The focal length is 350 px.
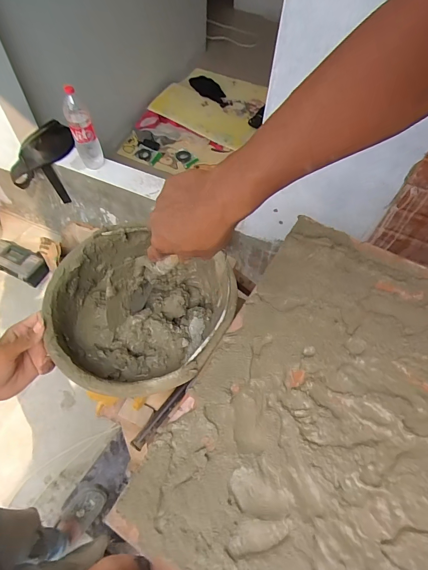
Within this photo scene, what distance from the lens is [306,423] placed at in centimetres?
41.3

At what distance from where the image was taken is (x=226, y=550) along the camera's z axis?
358 mm

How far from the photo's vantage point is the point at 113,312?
513 mm

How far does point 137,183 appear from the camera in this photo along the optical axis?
1.352m

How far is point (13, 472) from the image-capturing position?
1.401 m

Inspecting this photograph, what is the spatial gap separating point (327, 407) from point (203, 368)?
0.162 m

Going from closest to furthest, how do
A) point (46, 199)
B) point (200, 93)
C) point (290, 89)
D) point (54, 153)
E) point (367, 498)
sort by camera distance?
point (367, 498) → point (290, 89) → point (54, 153) → point (46, 199) → point (200, 93)

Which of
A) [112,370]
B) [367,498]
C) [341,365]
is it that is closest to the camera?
[367,498]

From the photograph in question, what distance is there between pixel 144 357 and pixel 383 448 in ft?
1.104

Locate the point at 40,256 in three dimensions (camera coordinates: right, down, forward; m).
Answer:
(-0.850, -0.142, 1.698)

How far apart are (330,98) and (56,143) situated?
141.5cm

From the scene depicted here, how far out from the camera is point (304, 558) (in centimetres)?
35.2

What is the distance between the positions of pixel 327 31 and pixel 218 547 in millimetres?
911

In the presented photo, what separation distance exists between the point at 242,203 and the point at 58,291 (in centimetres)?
33.5

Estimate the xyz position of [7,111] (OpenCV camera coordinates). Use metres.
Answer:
(-0.755, -0.634, 1.262)

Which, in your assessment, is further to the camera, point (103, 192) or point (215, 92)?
point (215, 92)

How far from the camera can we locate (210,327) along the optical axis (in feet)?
1.817

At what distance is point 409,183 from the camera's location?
86.7 centimetres

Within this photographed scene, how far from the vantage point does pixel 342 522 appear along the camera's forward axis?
369mm

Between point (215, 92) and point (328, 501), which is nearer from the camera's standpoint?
point (328, 501)

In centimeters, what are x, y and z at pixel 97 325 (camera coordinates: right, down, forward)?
(-18.7, 6.5, 55.4)

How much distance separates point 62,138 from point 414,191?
129.5 centimetres
